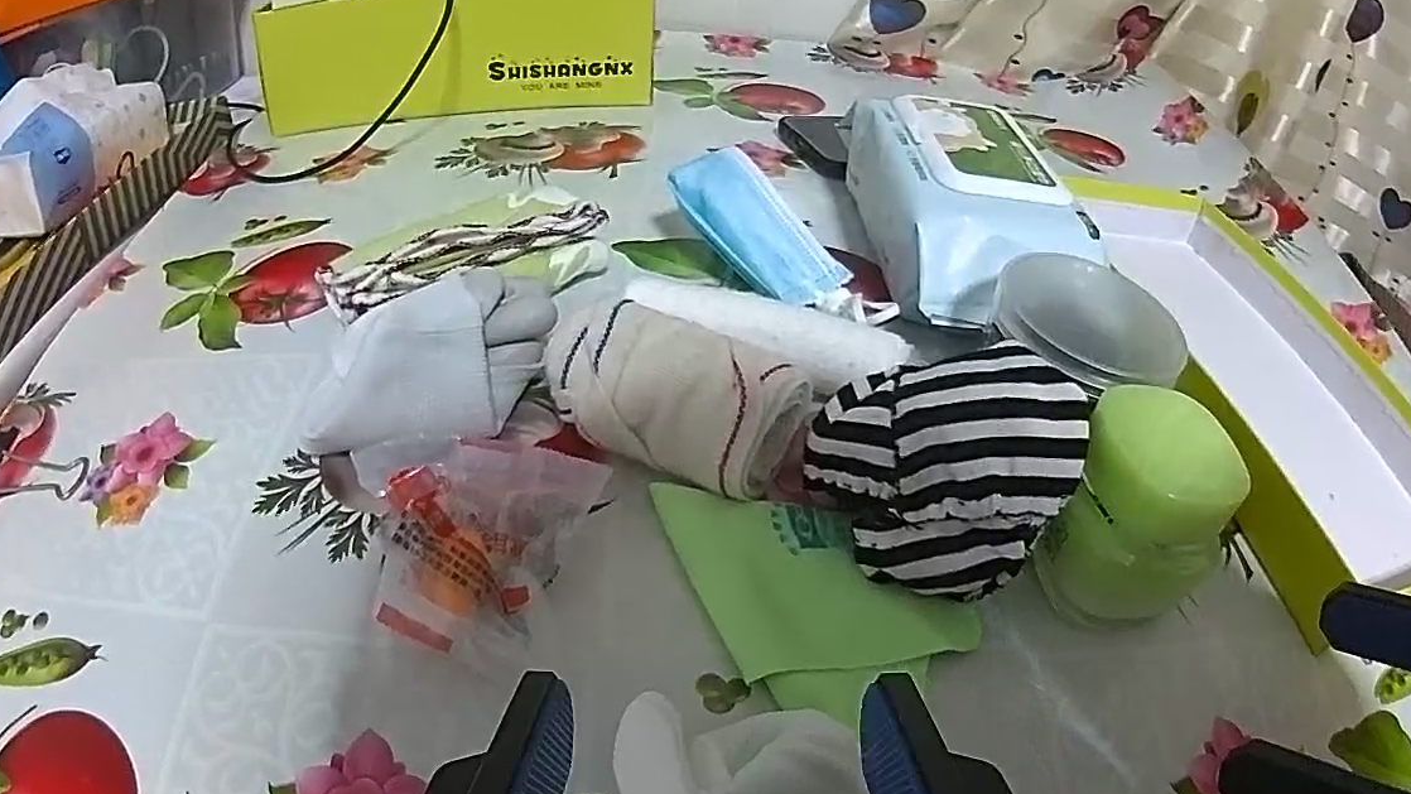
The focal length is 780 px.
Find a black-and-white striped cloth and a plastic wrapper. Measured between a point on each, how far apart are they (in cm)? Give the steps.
Black-and-white striped cloth: pixel (956, 461), depth ≈ 19.7 cm
Plastic wrapper: pixel (478, 523), depth ≈ 20.2 cm
Difference across the image ≈ 12.7 cm
Depth difference = 20.2 − 19.7 = 0.5 cm
Distance = √(difference across the image² + depth difference²) = √(12.7² + 0.5²) = 12.7 cm
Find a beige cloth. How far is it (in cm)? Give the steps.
Location: (711, 409)
Opposite edges: (548, 344), (792, 442)
Size in the image = √((792 − 548)² + (442 − 344)²) = 263 px
Real size ≈ 8.0 cm
Distance from the camera = focal length × real size / size in the image = 780 × 8.0 / 263 = 23.7 cm
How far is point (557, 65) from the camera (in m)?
0.443
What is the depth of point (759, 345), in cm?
25.6
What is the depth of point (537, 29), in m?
0.421
